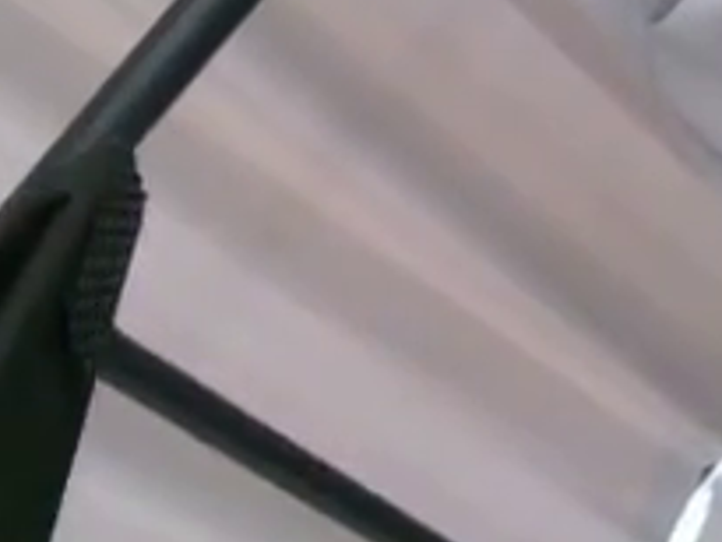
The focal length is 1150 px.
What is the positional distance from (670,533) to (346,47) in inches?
32.92

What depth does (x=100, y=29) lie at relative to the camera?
1032mm

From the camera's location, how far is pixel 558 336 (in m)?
1.339

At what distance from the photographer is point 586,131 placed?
123.0cm

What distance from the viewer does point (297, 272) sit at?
1.206 m

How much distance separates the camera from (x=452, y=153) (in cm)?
119.1

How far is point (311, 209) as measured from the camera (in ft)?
3.877

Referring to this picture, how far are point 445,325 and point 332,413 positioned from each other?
0.158m

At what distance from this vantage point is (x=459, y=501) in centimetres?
140.3

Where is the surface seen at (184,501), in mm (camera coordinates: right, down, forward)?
(-182, 244, 1259)

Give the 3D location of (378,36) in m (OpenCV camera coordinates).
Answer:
(0.020, -0.229, 1.113)

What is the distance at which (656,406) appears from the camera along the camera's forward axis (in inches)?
56.10

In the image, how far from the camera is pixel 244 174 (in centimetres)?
114.5

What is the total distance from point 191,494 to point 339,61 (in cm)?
49.0

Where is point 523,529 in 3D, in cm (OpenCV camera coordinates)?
(20.9, 32.8, 145.6)
